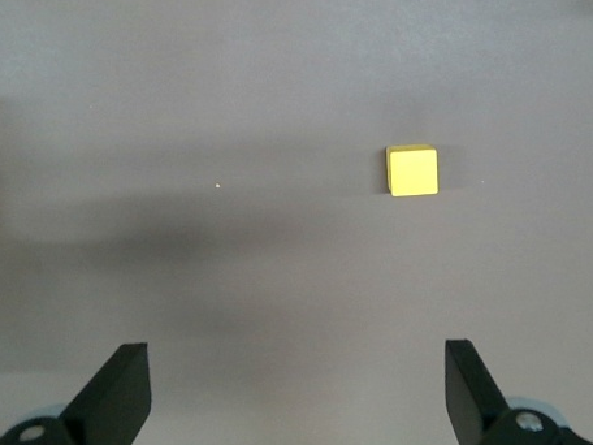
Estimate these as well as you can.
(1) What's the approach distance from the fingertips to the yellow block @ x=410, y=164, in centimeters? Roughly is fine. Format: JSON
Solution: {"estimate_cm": 38}
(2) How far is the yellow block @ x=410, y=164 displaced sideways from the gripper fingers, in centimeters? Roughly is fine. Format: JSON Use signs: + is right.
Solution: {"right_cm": 10}
